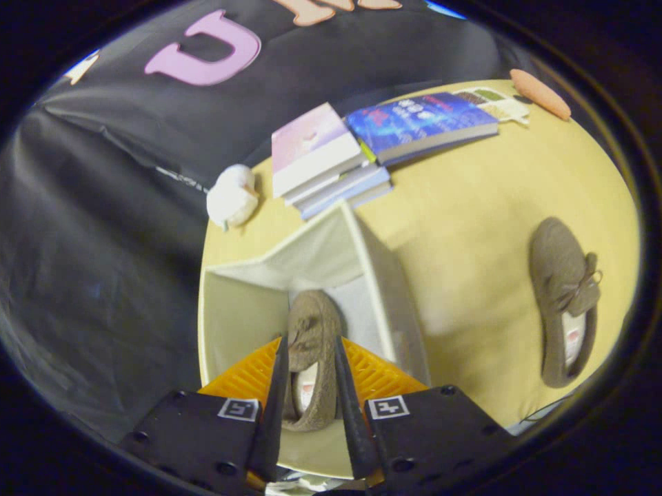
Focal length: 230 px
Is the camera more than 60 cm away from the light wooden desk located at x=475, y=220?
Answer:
no
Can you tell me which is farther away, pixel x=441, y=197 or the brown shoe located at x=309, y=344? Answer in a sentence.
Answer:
Of pixel x=441, y=197 and the brown shoe located at x=309, y=344, the camera is farther from pixel x=441, y=197.
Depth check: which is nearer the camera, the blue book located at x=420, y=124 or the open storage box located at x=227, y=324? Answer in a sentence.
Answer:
Between the blue book located at x=420, y=124 and the open storage box located at x=227, y=324, the one more in the foreground is the open storage box.
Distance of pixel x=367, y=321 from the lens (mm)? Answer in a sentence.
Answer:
The estimated depth of pixel x=367, y=321 from the camera is 290 mm.
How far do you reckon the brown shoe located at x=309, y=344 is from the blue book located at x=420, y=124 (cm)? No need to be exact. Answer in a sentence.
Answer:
The brown shoe located at x=309, y=344 and the blue book located at x=420, y=124 sit about 42 cm from each other.
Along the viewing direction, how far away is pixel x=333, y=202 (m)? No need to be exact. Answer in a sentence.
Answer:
In camera coordinates, pixel x=333, y=202 has a depth of 0.36 m.
